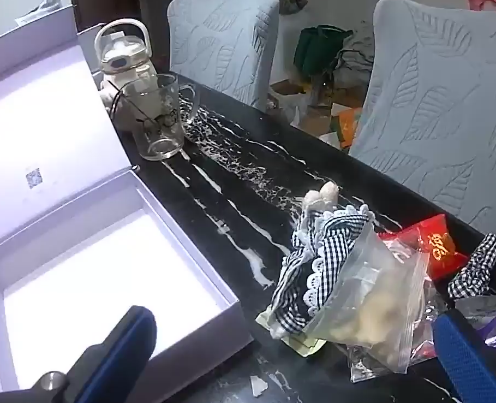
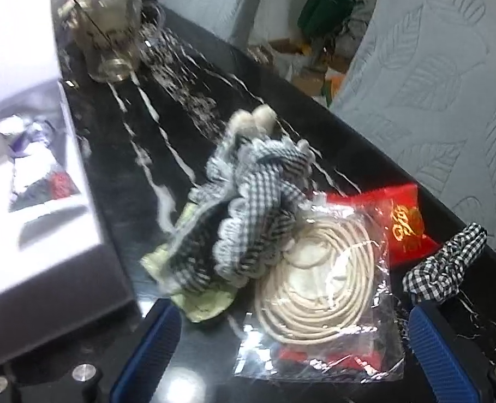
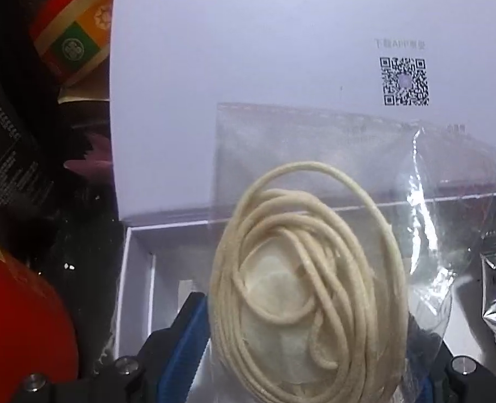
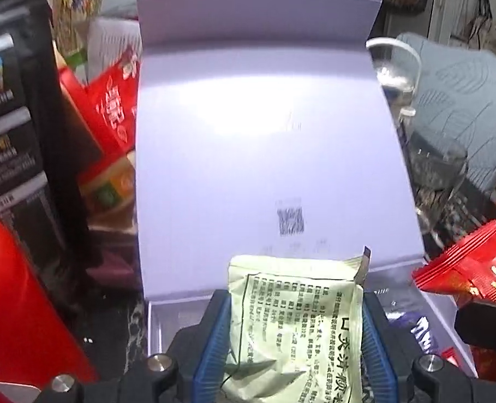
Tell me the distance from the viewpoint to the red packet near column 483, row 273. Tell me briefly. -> 4.2in from the camera.
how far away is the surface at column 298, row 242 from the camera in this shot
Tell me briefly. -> Estimated at 9.5in.
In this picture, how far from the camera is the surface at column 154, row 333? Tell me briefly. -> Looks like 8.2in.
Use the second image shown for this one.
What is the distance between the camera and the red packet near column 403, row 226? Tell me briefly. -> The camera is 8.0in from the red packet near column 403, row 226.
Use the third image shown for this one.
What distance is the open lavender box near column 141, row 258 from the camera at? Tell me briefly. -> Roughly 5.0in.
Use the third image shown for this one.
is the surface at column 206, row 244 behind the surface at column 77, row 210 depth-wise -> No
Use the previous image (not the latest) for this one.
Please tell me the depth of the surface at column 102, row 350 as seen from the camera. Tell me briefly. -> Roughly 6.1in.
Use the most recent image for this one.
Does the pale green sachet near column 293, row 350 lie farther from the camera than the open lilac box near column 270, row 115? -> No
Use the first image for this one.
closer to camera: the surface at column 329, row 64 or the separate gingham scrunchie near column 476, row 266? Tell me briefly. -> I'd say the separate gingham scrunchie near column 476, row 266.
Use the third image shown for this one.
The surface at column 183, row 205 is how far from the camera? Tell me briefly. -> 4.7in, roughly.
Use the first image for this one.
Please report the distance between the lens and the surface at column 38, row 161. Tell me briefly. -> The depth is 13.0in.
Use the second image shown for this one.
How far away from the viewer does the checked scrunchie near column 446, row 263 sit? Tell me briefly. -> 7.5in or so.
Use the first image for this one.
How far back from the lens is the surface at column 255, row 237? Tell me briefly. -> Approximately 13.5in.
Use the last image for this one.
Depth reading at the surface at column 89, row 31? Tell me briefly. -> Looks like 15.1in.
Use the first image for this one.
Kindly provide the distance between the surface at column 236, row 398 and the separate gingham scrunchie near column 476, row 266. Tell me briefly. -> It's about 9.3in.
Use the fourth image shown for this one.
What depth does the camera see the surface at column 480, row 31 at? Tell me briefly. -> It's 55.5in away.
